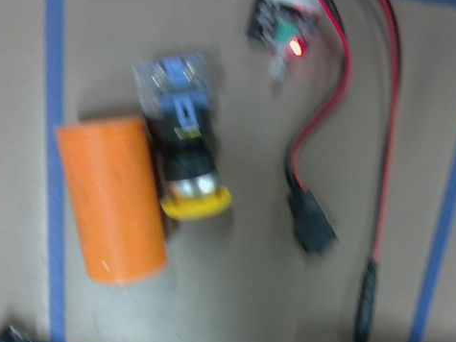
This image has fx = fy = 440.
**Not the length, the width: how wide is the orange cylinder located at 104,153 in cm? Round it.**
4 centimetres

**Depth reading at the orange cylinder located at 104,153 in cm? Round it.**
22 centimetres

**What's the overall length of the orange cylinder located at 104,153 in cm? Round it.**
8 centimetres

